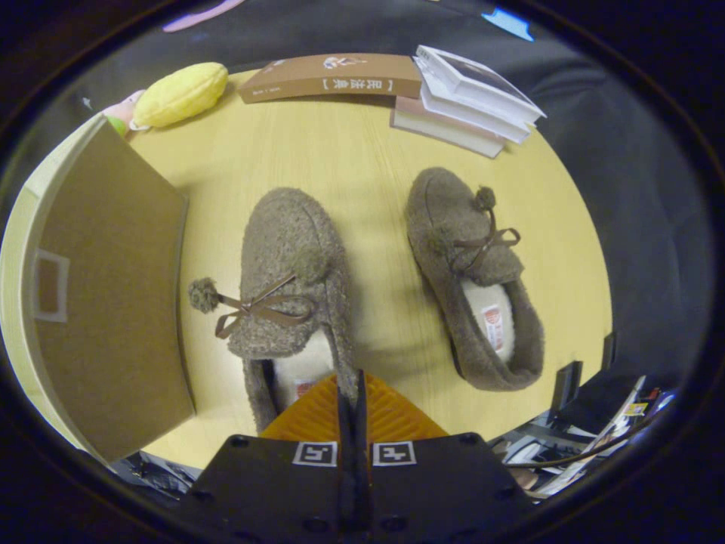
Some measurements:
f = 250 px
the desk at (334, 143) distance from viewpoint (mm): 264
